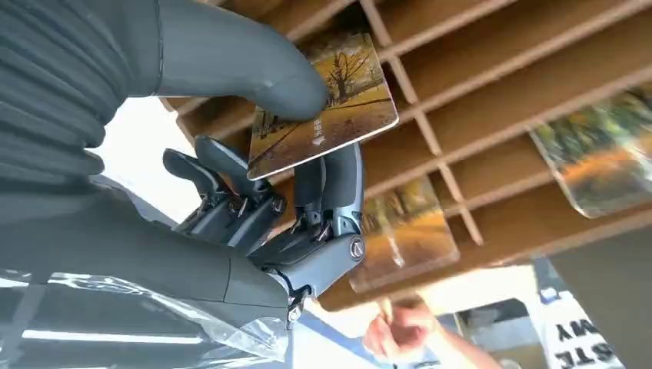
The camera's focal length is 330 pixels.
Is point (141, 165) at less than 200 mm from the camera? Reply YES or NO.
NO
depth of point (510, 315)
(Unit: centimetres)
266.1 cm
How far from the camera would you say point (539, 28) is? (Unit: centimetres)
13.7 cm
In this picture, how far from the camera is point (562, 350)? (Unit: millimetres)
665 mm
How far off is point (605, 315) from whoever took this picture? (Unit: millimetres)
236 mm
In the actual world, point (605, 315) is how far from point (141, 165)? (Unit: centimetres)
35.7 cm
